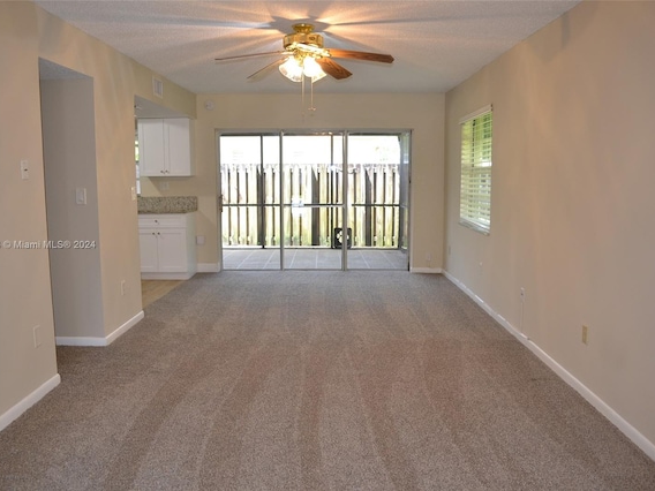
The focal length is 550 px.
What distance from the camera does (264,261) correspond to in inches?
329

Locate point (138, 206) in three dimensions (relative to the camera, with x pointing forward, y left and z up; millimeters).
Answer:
(7406, 2538, 520)

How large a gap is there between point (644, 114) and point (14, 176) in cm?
338

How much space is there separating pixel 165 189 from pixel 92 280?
3.44 m

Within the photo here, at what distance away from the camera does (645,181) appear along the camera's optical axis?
2.75 meters

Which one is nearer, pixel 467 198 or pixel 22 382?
pixel 22 382

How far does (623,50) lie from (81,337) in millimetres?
4251

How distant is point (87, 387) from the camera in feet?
11.7

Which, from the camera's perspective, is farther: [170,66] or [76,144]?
[170,66]

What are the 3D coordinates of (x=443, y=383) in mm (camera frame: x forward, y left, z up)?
(3644, -758, -903)

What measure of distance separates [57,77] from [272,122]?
3766 millimetres

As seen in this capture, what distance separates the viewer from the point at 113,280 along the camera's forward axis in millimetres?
4611

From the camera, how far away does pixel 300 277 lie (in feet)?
24.2

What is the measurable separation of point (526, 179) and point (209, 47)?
9.32ft

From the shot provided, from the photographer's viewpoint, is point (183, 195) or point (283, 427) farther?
point (183, 195)

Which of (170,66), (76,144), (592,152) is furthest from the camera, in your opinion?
(170,66)

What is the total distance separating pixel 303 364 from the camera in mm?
3986

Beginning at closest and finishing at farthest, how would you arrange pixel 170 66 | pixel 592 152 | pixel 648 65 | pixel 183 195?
1. pixel 648 65
2. pixel 592 152
3. pixel 170 66
4. pixel 183 195

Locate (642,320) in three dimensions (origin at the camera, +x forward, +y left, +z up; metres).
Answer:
(2.79, -1.57, -0.38)

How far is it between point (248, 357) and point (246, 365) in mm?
173

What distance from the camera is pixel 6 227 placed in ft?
9.96

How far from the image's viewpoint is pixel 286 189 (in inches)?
318

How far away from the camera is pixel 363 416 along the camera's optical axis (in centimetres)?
314
